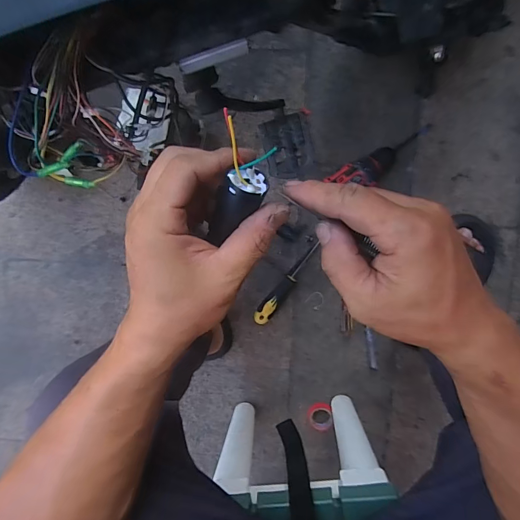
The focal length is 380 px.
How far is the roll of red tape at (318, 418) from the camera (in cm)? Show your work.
Opposite edges: (320, 402), (320, 431)
Actual size ≈ 5.8 cm
Size in the image = 431 − 402 = 29 px
Depth = focal length × actual size / size in the image = 380 × 5.8 / 29 = 76.0 cm
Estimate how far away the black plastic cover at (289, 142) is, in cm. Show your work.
Opposite edges: (285, 113), (285, 179)
Actual size ≈ 9.7 cm
Size in the image = 179 − 113 = 66 px
Depth = focal length × actual size / size in the image = 380 × 9.7 / 66 = 55.8 cm
